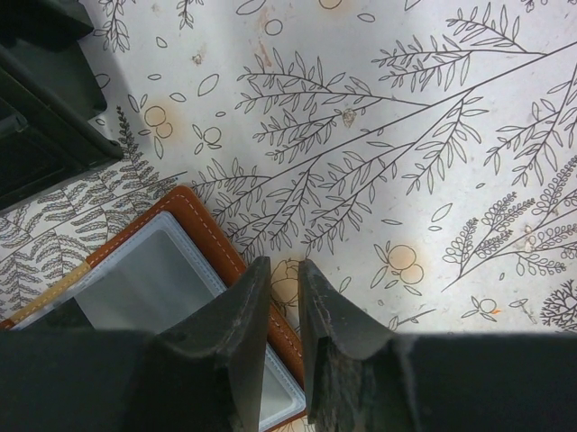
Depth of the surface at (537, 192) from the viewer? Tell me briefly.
Depth: 13.8 centimeters.
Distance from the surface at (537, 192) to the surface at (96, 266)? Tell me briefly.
About 17.4 centimeters, straight-line.
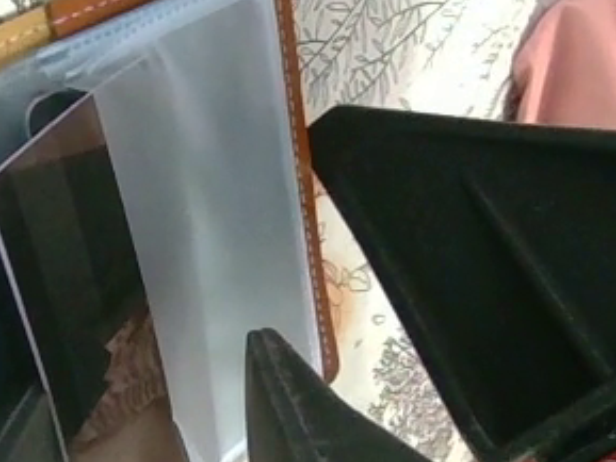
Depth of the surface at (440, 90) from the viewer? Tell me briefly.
Depth: 25.8 centimeters.
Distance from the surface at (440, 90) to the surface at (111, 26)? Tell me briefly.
About 13.3 centimeters, straight-line.
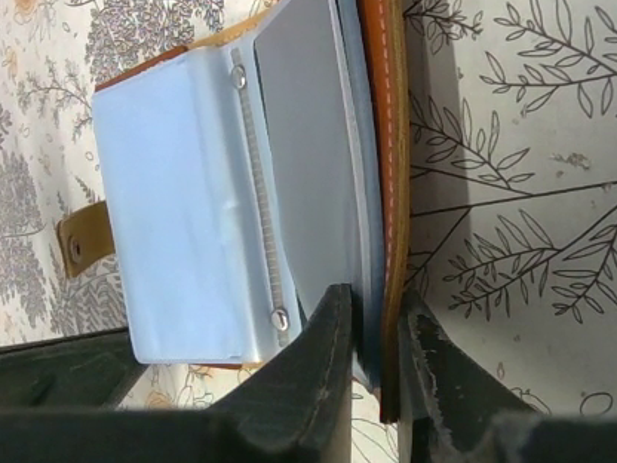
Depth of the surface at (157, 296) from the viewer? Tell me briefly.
Depth: 21.8 centimeters.
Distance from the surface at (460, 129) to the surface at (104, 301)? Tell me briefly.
About 22.6 centimeters, straight-line.
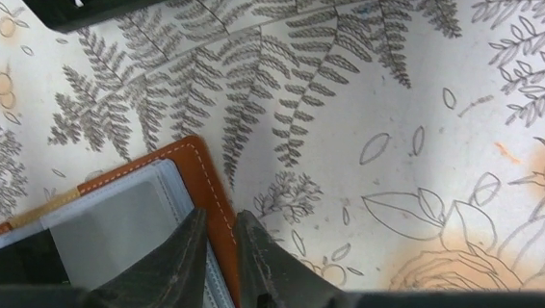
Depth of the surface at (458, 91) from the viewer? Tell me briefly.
Depth: 13.3 centimeters.
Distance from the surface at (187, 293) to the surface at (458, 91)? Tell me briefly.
About 10.2 centimeters, straight-line.
